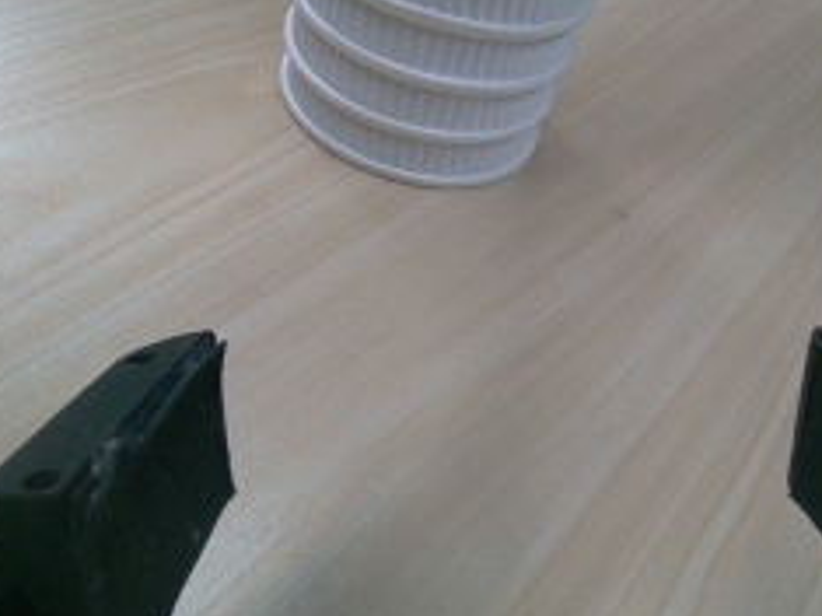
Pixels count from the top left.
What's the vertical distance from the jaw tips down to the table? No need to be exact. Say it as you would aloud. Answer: Forty-five millimetres.
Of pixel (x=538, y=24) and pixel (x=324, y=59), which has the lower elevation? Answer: Pixel (x=324, y=59).
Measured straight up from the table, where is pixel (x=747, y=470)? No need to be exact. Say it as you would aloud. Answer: Zero millimetres.
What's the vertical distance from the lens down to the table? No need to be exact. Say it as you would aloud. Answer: One hundred thirty-one millimetres.
